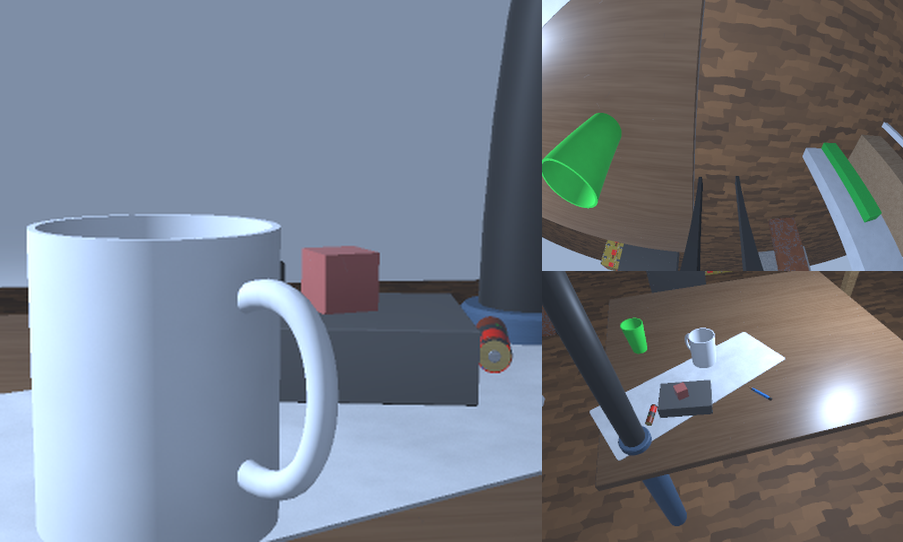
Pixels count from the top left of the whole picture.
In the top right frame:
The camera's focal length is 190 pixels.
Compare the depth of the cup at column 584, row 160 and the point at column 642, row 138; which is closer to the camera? The cup at column 584, row 160
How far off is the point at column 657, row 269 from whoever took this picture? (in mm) 1282 mm
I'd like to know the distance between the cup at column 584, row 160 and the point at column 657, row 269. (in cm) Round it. 166 cm
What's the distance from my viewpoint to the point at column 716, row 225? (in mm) 1730 mm
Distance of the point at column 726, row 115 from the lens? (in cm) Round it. 103 cm
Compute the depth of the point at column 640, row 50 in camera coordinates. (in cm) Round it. 19 cm
